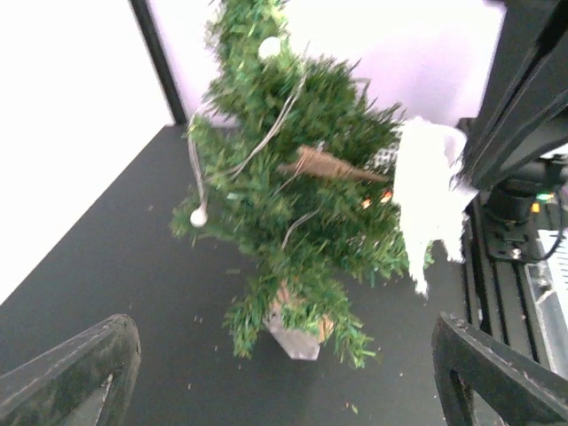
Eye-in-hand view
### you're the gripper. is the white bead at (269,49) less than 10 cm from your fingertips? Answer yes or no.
no

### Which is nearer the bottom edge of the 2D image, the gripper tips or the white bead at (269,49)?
the gripper tips

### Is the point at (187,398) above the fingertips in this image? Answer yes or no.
no

